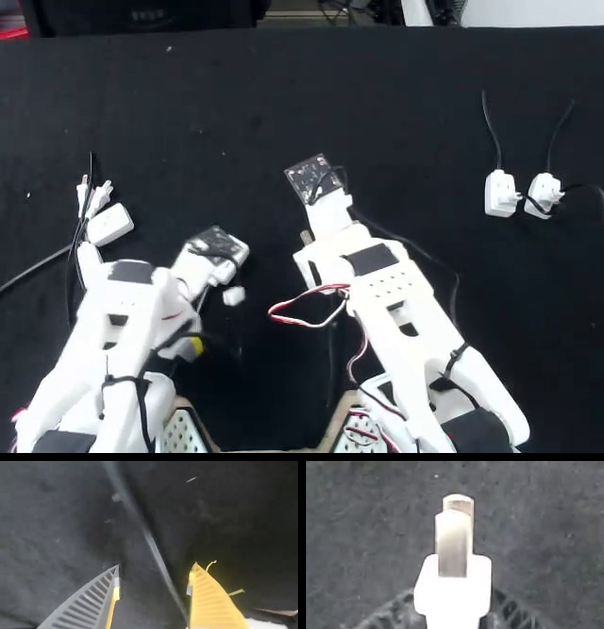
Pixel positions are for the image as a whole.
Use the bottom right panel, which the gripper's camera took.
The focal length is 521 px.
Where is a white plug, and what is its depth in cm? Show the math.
Location: (455, 575)
Opposite edges: (424, 614), (485, 614)
Size in pixels = 485 - 424 = 61 px
Real size ~ 1.4 cm
Depth = focal length * real size / size in pixels = 521 * 1.4 / 61 = 12.0 cm
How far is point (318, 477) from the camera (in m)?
0.15
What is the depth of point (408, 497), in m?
0.15
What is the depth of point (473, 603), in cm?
11.1
